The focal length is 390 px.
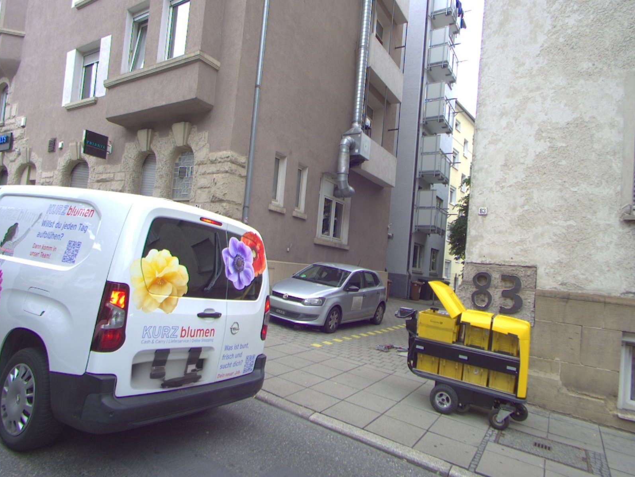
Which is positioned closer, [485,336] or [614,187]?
[485,336]

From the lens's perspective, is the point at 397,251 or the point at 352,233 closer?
the point at 352,233

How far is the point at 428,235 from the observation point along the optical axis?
878 inches

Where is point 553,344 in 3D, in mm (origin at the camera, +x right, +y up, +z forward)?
(3025, -1295, 4957)

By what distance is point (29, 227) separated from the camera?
3076 mm

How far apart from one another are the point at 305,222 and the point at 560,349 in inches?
285

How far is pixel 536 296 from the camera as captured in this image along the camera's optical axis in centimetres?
514

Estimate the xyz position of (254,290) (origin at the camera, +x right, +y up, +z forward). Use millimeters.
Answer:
(-591, -467, 3660)

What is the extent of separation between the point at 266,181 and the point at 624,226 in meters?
7.01

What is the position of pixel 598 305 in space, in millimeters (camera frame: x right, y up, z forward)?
(3462, -789, 4778)

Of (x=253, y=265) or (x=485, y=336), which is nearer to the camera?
(x=253, y=265)

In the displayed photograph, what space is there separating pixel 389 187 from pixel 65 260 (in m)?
13.8

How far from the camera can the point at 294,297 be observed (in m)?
8.12

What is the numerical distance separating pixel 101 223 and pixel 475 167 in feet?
16.4

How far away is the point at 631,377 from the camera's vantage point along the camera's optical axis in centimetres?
475

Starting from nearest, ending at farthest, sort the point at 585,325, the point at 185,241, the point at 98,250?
1. the point at 98,250
2. the point at 185,241
3. the point at 585,325

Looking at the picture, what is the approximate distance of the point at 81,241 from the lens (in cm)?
269

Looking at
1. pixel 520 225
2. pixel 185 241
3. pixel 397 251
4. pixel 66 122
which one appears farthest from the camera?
pixel 397 251

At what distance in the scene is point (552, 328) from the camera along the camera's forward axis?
5.01 m

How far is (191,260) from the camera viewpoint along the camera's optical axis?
4.33 metres

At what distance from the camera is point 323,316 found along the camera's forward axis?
26.4 feet

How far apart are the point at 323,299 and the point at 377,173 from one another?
279 inches

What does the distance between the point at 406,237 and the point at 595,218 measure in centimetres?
1469
